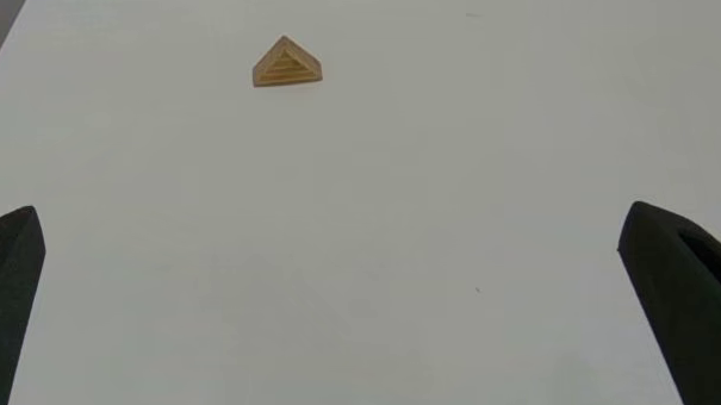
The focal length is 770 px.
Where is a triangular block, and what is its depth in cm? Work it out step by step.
Pixel: (288, 68)
Edges: (258, 62), (315, 57)
Apparent size = sqrt((315 - 258)^2 + (62 - 57)^2) = 57 px
Real size: about 3.9 cm
Depth = focal length * real size / apparent size = 770 * 3.9 / 57 = 52.7 cm
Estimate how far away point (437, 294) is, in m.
0.38
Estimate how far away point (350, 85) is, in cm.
52.5
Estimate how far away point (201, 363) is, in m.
0.36
